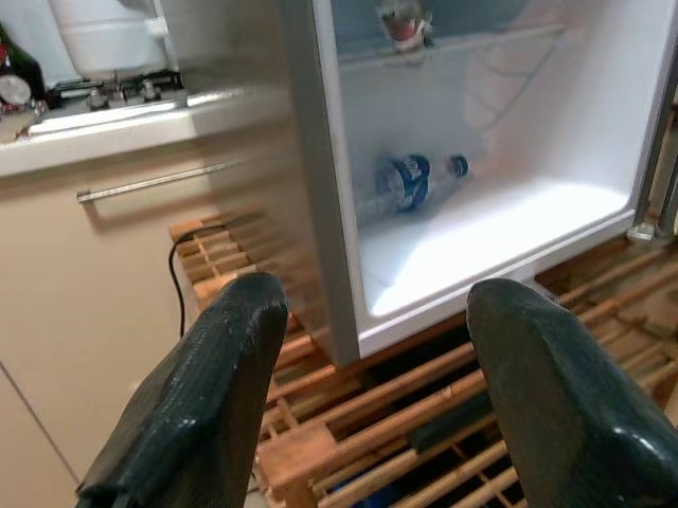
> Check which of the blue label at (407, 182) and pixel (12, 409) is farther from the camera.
pixel (12, 409)
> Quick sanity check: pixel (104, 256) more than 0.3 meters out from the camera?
yes
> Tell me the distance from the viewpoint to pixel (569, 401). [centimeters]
6.1 centimeters
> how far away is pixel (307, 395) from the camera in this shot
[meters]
0.360 meters
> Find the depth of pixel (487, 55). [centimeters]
53.7 centimeters
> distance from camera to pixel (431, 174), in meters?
0.550 meters
